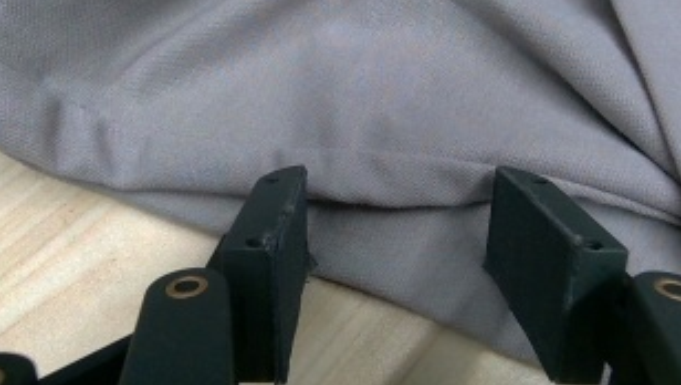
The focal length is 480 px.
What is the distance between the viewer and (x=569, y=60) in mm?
126

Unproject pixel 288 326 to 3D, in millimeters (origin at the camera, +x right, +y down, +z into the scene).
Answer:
(-8, 22, 79)

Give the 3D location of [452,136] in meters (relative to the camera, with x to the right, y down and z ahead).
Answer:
(0.025, -0.013, 0.105)

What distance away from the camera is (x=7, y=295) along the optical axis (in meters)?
0.113

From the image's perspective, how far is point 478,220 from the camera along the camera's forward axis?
0.317 feet

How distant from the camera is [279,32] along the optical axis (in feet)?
0.433

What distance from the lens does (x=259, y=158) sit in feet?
0.329

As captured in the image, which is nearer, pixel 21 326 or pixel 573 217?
pixel 573 217

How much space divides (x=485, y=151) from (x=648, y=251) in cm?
4.1

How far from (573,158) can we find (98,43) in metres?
0.116

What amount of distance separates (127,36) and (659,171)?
0.436ft

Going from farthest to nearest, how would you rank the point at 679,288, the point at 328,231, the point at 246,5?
the point at 246,5
the point at 328,231
the point at 679,288

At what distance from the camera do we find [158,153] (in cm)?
12.0

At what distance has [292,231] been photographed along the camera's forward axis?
0.082m

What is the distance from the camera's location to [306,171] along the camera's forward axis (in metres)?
0.098

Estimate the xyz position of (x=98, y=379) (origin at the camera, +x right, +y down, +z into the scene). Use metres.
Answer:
(-0.032, 0.025, 0.065)

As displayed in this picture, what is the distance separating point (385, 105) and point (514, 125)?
33 millimetres

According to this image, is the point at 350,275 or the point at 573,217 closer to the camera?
the point at 573,217

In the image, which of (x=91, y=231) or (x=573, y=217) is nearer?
(x=573, y=217)

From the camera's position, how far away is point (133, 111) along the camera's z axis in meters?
0.125

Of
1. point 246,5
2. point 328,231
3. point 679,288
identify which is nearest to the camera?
point 679,288

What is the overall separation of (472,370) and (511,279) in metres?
0.028

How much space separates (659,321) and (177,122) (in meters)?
0.111
